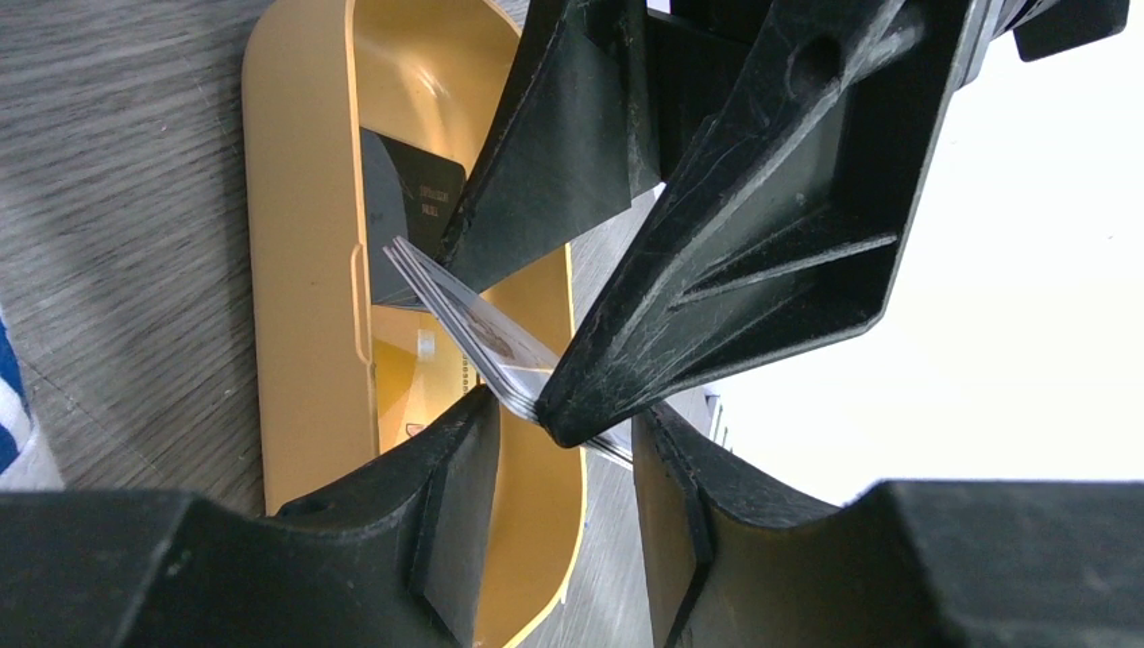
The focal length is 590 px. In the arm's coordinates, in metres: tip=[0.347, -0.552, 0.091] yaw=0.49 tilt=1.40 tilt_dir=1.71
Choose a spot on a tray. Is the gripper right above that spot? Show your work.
Tray: pixel (304, 270)
Where the gripper would land: (393, 413)
Gap right in the image ≈ -0.051 m
Gap up in the image ≈ 0.024 m
Image right, in the arm's axes = (cos(yaw), sin(yaw)) = (cos(0.49), sin(0.49)) = (0.882, 0.471)
Image up, in the arm's axes = (-sin(yaw), cos(yaw)) = (-0.471, 0.882)
Move = gap right × image right + gap up × image up = -0.051 × (0.882, 0.471) + 0.024 × (-0.471, 0.882) = (-0.056, -0.003) m
Target = tip + move = (0.347, -0.552) + (-0.056, -0.003) = (0.291, -0.555) m
Distance to move = √((-0.056)² + (-0.003)²) = 0.056 m
Lined up (within 0.02 m)? 0.056 ≥ 0.02, so no
